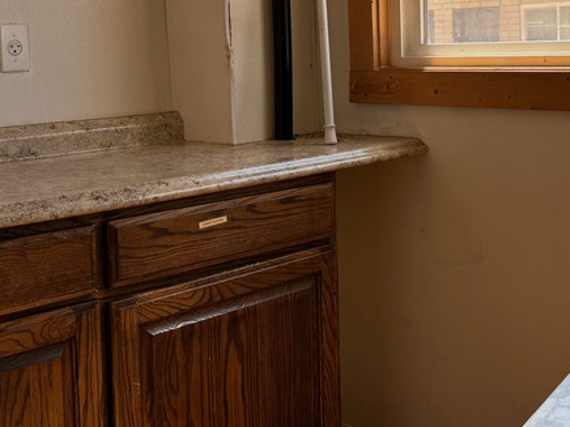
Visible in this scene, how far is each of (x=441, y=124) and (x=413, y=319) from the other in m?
0.53

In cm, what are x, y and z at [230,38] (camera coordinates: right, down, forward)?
(-13, -43, 215)

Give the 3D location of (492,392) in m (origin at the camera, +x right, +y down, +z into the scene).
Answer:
(0.51, 0.44, 2.16)

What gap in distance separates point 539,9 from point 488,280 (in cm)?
67

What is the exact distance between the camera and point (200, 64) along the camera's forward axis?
224 cm

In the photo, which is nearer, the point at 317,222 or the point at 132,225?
the point at 132,225

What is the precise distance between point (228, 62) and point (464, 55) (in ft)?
1.96

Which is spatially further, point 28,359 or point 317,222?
point 317,222

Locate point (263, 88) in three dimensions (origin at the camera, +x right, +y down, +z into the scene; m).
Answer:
(-0.06, -0.32, 2.24)

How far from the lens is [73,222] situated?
1612 millimetres

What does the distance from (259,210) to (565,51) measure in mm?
801

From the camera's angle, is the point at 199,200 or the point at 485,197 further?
the point at 485,197

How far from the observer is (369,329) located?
2466mm

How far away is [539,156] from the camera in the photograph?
1.95 metres

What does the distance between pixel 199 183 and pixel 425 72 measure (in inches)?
29.2

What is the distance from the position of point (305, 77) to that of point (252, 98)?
220 millimetres

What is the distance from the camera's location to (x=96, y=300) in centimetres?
166

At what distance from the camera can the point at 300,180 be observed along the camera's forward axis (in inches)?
76.6

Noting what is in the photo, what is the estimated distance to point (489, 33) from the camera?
2096 mm

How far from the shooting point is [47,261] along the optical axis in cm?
158

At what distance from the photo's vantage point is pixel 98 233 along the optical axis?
5.39 ft
